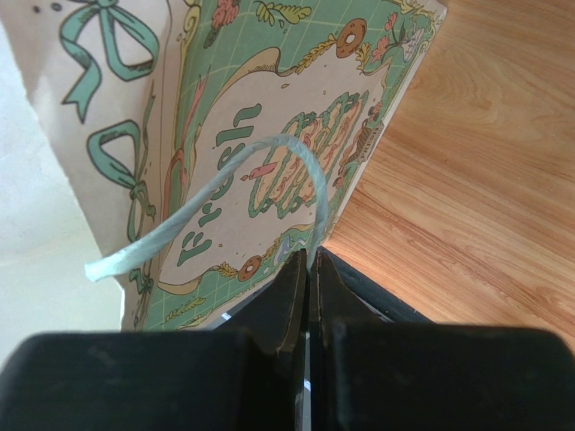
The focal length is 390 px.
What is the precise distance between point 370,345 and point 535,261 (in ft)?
0.933

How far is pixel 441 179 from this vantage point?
0.929 feet

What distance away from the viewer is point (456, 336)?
33mm

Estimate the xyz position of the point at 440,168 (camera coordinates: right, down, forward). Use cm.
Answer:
(11.4, -3.5, 28.1)

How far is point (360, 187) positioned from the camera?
32.4 cm

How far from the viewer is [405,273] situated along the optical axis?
1.059ft

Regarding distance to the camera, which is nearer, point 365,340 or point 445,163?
point 365,340

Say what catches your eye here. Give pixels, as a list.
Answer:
- pale twisted handle (321,206)

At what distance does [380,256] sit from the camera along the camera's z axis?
33.2 centimetres

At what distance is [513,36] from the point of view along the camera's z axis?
9.10 inches

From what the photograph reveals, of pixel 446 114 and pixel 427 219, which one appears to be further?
pixel 427 219

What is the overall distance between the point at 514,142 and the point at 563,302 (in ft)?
0.388

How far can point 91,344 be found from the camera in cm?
3.4

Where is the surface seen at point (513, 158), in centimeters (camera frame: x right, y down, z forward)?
(15.3, -3.8, 25.1)

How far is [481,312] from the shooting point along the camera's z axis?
0.294 m

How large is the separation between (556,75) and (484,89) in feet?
0.134

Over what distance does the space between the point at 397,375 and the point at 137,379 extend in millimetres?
21

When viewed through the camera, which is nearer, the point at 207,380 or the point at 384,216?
the point at 207,380
